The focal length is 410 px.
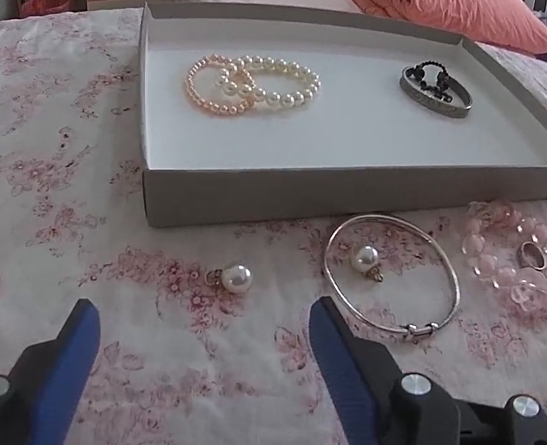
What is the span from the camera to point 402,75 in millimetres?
308

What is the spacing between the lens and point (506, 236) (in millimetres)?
219

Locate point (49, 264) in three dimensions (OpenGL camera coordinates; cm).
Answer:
(-9.5, -1.9, -15.5)

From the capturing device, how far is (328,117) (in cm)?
26.0

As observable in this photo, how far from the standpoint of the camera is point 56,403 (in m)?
0.07

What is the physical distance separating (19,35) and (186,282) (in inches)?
12.17

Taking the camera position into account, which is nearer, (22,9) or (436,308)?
(436,308)

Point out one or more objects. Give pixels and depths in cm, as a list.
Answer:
- orange-pink pillow (445, 4): 104.8 cm

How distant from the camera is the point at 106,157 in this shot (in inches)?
8.00

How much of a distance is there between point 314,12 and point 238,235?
238 mm

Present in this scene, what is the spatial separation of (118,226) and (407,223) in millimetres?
144

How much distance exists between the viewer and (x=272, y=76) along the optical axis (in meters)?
0.28

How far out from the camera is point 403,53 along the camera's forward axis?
0.35m

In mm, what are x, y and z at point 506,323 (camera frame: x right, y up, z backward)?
(120, -51, -177)

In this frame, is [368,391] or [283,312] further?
[283,312]

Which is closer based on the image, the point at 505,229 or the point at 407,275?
the point at 407,275

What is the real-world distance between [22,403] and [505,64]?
56.4 cm

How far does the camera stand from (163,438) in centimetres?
12.1
